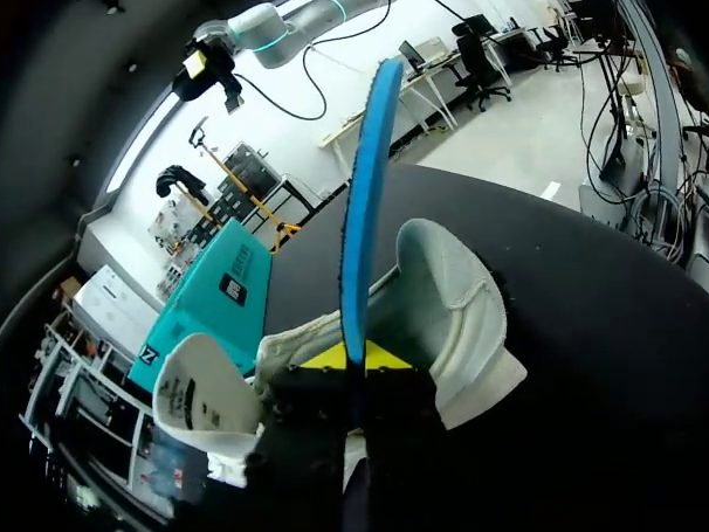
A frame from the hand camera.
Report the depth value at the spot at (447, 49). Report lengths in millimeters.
Approximately 2444 millimeters.
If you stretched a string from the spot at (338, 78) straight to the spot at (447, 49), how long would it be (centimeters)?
~189.0 centimeters
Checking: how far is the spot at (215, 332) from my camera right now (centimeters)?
Around 29.6 centimeters.
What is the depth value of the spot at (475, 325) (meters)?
I'd estimate 0.104 meters.
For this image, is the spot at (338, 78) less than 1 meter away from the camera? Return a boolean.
false
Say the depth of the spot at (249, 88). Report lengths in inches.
Somewhere near 85.4 inches.
